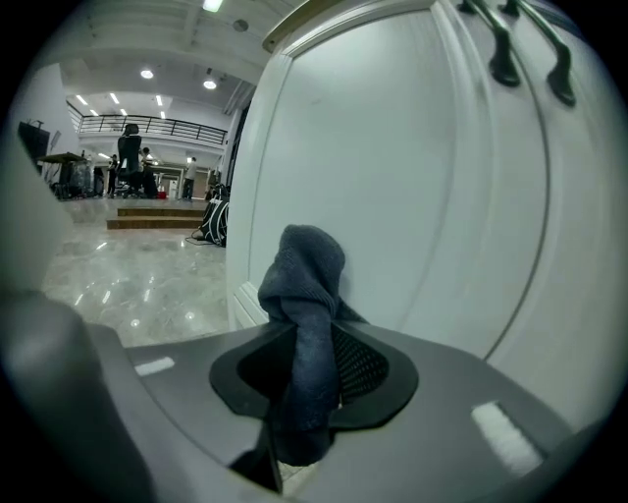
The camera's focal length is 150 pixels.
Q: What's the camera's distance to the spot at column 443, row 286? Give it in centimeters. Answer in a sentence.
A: The camera is separated from the spot at column 443, row 286 by 5.6 centimeters.
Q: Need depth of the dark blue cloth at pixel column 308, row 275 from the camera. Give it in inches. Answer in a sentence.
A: Along the camera's viewing axis, the dark blue cloth at pixel column 308, row 275 is 3.8 inches out.
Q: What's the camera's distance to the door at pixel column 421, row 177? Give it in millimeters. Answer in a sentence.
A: The z-distance from the camera to the door at pixel column 421, row 177 is 59 millimeters.
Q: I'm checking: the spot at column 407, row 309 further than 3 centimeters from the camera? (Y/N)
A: Y
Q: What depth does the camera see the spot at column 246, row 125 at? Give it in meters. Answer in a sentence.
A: The spot at column 246, row 125 sits 0.183 meters from the camera.
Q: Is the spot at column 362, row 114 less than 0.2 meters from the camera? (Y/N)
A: Y
